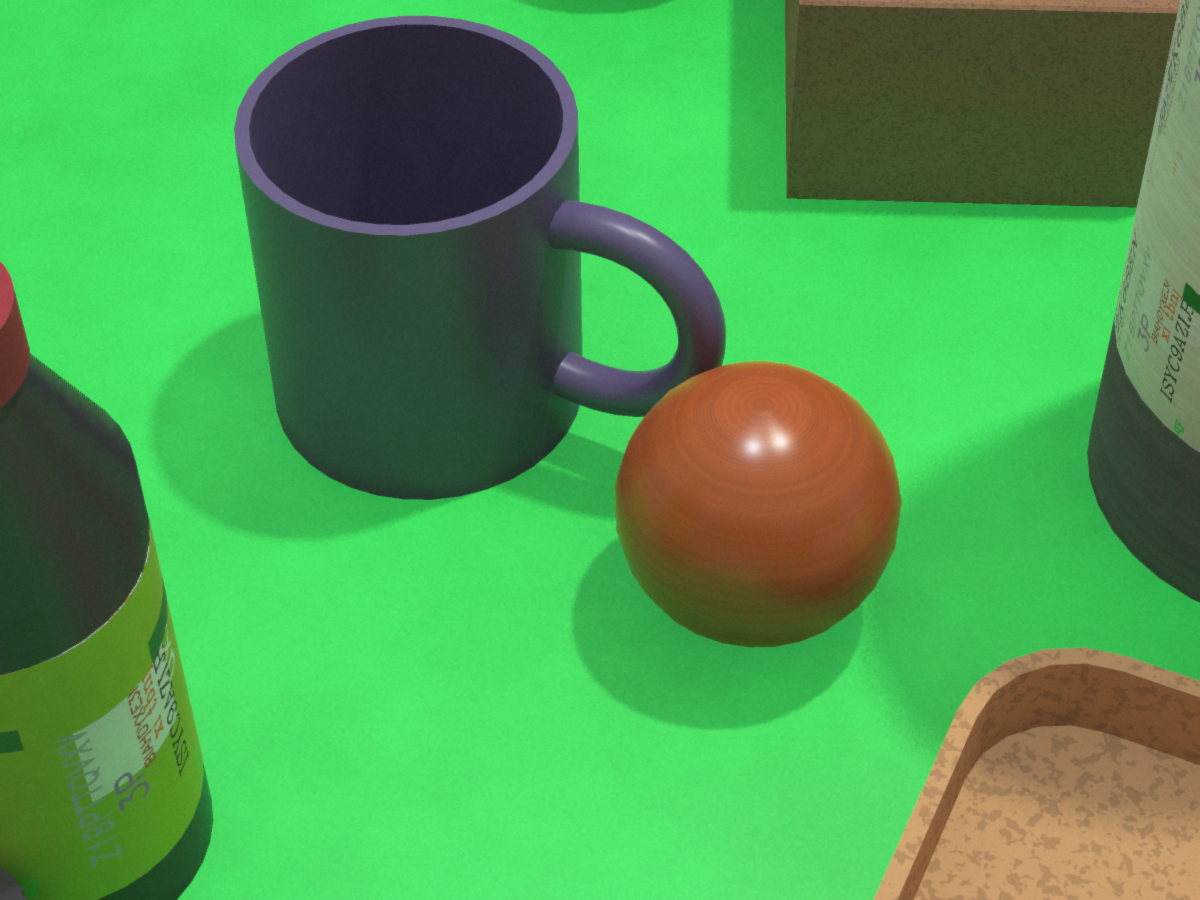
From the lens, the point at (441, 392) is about 487 mm away.
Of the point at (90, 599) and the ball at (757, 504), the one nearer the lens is the point at (90, 599).
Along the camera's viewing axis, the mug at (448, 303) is 469 mm out.
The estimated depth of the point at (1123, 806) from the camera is 452 mm.
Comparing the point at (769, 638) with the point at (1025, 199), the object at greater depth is the point at (1025, 199).
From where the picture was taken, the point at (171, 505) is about 510 mm away.
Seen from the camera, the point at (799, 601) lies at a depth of 450 mm.
